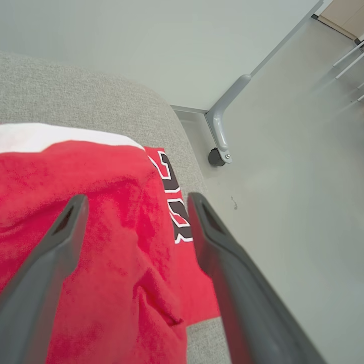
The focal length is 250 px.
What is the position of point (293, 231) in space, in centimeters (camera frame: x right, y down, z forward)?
(46.7, 21.1, 118.3)

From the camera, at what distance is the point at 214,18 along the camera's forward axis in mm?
590

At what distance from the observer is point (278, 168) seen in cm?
134.5

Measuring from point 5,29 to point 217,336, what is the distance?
598mm

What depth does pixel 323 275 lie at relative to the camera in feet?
3.83

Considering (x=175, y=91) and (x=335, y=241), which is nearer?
(x=175, y=91)

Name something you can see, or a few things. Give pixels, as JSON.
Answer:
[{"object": "garment", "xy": [6, 212]}]

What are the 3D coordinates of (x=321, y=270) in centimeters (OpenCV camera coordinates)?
(57.4, 37.2, 117.5)

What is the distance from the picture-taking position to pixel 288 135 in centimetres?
156.4

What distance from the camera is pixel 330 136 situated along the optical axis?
183.0 cm

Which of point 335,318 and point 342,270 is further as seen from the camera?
point 342,270

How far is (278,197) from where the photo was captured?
1245mm

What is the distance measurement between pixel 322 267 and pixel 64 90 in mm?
1263

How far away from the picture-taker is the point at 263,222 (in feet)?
3.59

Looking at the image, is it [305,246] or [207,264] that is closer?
[207,264]

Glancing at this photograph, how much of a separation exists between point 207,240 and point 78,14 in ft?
1.80

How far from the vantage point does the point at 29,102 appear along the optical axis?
208 mm

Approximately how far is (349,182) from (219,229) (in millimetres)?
1874
